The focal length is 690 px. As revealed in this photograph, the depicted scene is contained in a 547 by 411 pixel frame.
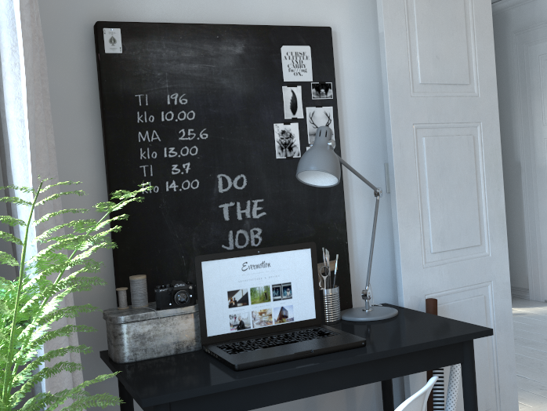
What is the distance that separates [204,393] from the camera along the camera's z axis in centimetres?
188

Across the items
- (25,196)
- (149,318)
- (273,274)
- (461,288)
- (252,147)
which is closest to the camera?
(25,196)

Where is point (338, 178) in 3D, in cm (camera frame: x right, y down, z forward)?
(22, -9, 231)

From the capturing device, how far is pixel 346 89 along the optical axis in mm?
2937

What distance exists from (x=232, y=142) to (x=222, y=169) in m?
0.11

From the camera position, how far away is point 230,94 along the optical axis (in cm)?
267

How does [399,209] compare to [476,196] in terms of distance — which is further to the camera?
[476,196]

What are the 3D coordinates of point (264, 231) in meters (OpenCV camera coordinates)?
(-0.03, 0.10, 2.72)

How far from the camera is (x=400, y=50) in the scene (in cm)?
285

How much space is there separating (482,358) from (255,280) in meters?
1.31

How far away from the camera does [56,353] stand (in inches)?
28.6

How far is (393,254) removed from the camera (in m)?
3.03

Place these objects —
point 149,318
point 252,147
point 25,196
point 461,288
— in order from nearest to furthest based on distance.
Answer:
point 25,196 < point 149,318 < point 252,147 < point 461,288

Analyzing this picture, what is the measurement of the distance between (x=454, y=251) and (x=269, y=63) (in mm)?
1142

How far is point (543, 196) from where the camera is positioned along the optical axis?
6.22 m

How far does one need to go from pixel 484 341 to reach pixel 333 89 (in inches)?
51.7

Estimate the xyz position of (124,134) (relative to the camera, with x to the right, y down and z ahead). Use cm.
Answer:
(-54, -26, 251)

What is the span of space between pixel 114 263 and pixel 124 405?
51 centimetres

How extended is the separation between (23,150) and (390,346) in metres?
1.21

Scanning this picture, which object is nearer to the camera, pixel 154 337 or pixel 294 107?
pixel 154 337

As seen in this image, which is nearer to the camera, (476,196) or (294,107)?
(294,107)

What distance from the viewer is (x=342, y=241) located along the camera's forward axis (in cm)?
286

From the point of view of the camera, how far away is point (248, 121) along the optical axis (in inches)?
106
